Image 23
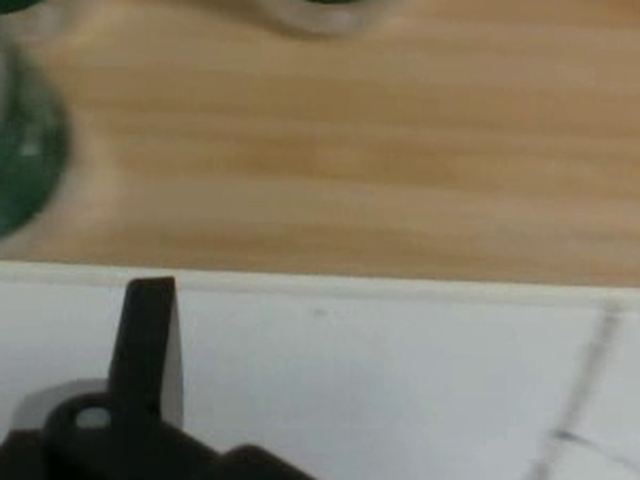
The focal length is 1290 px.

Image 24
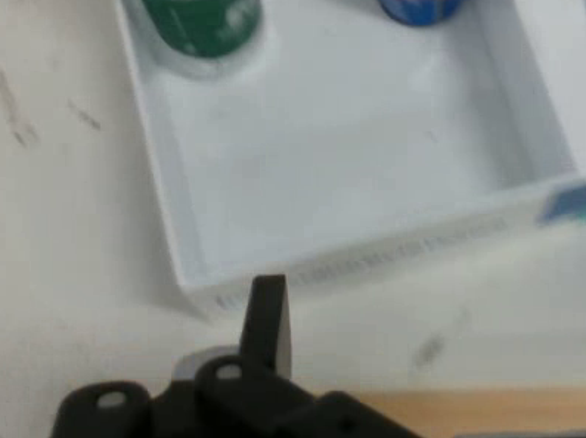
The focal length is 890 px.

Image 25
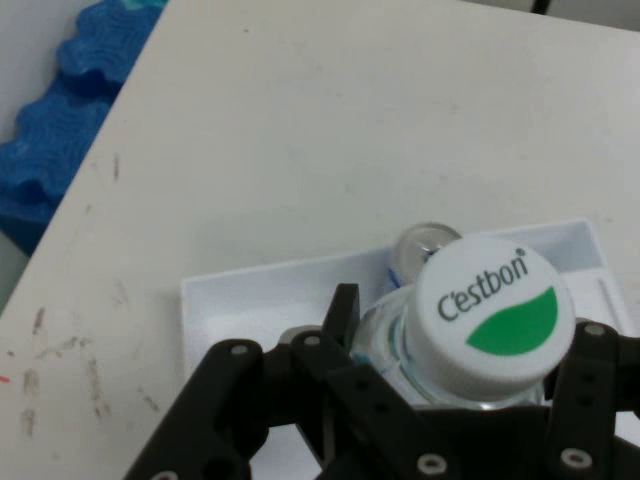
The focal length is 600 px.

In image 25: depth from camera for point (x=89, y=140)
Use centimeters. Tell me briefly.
The camera sees point (x=89, y=140) at a depth of 63.0 cm.

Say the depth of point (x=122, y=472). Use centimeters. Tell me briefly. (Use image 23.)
Looking through the camera, point (x=122, y=472) is about 12.6 cm away.

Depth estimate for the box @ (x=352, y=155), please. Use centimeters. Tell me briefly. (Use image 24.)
The box @ (x=352, y=155) is at a depth of 49.9 cm.

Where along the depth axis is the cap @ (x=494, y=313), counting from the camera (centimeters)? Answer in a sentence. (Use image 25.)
Seen from the camera, the cap @ (x=494, y=313) lies at a depth of 12.9 cm.

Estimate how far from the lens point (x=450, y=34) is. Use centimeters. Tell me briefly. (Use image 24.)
Point (x=450, y=34) sits 51.5 cm from the camera.

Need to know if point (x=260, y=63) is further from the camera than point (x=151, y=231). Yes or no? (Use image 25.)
Yes.

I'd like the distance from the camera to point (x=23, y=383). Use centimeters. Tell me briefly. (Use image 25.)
In camera coordinates, point (x=23, y=383) has a depth of 47.6 cm.

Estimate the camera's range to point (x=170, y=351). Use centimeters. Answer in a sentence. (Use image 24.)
As far as I can tell, point (x=170, y=351) is 47.9 cm from the camera.

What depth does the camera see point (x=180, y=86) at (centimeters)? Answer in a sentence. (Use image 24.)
Seen from the camera, point (x=180, y=86) lies at a depth of 52.0 cm.

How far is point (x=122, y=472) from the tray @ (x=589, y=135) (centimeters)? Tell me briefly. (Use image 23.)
Between point (x=122, y=472) and the tray @ (x=589, y=135), the distance is 30.9 cm.

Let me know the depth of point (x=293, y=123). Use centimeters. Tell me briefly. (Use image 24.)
Point (x=293, y=123) is at a depth of 50.8 cm.

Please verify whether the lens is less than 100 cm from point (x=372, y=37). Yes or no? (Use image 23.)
Yes.

